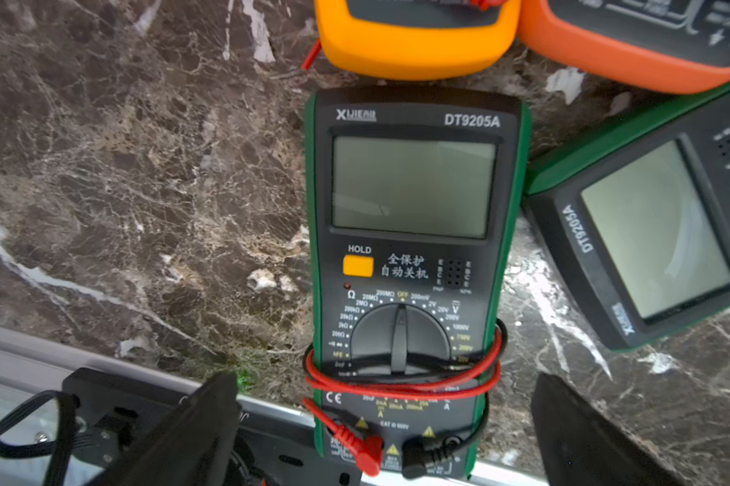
- In the wrist camera image, does the gripper need to move up or down to point straight at the green multimeter at (416, 156)?
- up
- find the forward offset of the green multimeter at (416, 156) from the fingertips along the gripper's axis
- approximately 0.054 meters
- Does reaching the green multimeter at (416, 156) mean moving the hand left or right?
- right
